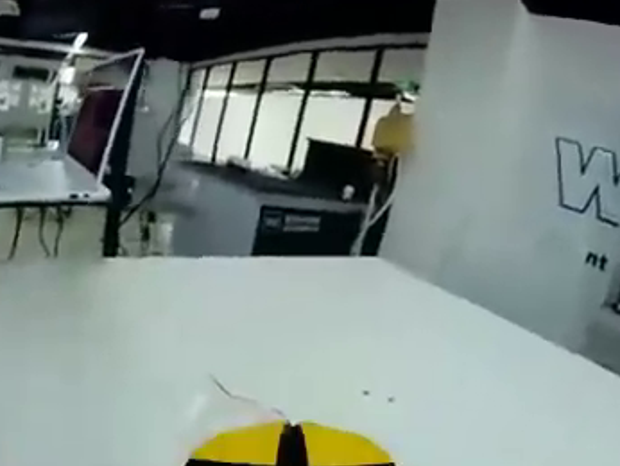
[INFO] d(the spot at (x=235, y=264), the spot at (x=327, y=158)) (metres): 3.08
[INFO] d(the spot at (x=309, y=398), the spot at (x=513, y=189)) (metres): 2.42
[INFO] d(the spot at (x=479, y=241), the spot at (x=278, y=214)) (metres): 1.39
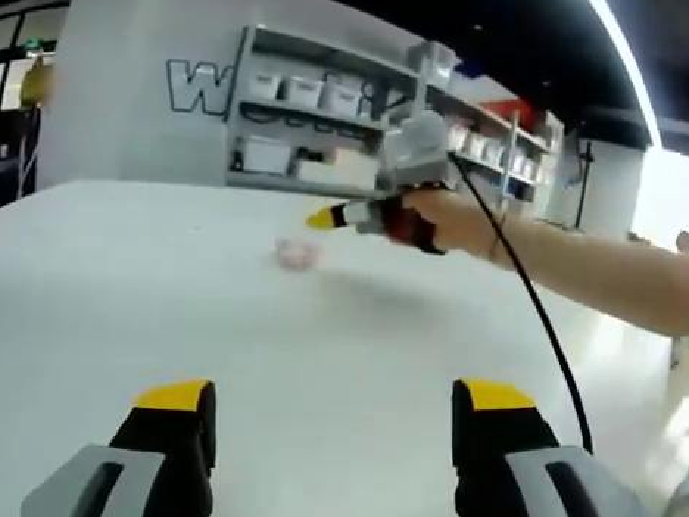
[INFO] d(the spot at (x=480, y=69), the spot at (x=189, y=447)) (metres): 4.25
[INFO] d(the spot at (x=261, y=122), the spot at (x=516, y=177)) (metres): 3.05
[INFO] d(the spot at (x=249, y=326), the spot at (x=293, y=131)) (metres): 2.77
